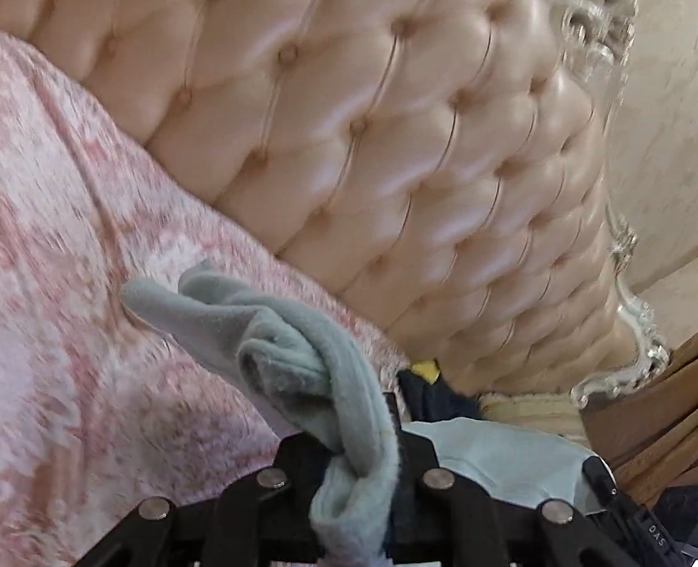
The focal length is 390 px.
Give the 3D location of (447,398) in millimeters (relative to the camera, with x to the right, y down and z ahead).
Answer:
(193, 223, 716)

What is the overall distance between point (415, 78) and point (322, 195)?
224 mm

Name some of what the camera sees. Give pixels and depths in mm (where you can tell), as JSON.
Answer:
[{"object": "pale blue fleece garment", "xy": [290, 344]}, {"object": "tufted cream headboard", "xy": [353, 106], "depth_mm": 498}, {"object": "pink patterned bedspread", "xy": [8, 294]}]

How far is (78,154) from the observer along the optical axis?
1.147 feet

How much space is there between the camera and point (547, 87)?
557 mm

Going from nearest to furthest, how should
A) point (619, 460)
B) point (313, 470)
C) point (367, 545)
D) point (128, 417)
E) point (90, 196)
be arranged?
point (367, 545) → point (313, 470) → point (128, 417) → point (90, 196) → point (619, 460)

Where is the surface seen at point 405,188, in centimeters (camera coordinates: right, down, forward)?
(8.9, -15.1, 60.0)

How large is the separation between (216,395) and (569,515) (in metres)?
0.321

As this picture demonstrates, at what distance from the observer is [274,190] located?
55.9 cm

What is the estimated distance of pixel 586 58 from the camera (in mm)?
620

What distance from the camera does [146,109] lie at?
1.440ft

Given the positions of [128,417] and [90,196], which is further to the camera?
[90,196]

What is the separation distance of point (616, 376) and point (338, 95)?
4.188ft

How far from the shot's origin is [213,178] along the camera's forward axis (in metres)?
0.527

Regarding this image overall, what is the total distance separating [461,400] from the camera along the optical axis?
2.537ft

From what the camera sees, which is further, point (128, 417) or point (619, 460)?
point (619, 460)

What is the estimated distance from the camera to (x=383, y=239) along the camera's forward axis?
65.4cm

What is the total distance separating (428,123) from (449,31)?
150 mm
